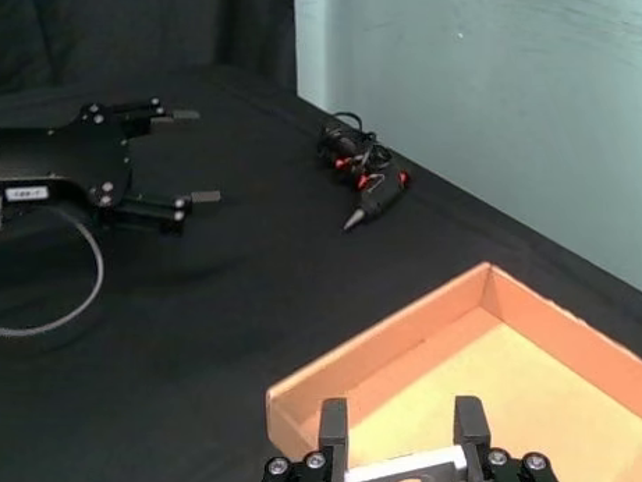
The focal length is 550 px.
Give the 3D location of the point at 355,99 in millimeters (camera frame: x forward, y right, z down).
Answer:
(1107, 72, -287)

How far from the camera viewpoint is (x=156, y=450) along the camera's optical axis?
31.5 cm

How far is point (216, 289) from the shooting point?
42.7 cm

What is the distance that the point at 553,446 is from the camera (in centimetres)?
32.6

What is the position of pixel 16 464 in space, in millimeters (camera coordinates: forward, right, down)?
(305, -163, 120)

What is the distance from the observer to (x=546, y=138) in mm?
781

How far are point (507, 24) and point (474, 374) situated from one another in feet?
1.955

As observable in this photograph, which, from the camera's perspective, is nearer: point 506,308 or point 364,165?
point 506,308

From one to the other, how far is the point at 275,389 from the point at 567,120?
0.626 meters

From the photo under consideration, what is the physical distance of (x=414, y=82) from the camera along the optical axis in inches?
37.82

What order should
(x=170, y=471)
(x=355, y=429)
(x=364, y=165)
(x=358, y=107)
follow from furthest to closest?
(x=358, y=107) > (x=364, y=165) > (x=355, y=429) > (x=170, y=471)

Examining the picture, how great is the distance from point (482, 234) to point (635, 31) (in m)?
0.360

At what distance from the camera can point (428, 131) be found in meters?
0.971

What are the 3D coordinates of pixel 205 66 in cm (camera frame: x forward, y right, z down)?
(83.8, -17.3, -26.4)

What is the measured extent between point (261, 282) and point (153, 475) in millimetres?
171

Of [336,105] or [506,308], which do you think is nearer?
[506,308]

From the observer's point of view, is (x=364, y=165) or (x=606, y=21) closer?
(x=364, y=165)

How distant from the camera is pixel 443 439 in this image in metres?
0.327

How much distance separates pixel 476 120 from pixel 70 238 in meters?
0.645

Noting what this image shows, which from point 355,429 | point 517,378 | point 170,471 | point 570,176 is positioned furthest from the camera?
point 570,176

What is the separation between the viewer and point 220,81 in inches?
30.91

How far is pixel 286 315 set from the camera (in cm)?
40.9

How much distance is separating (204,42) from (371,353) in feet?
2.280
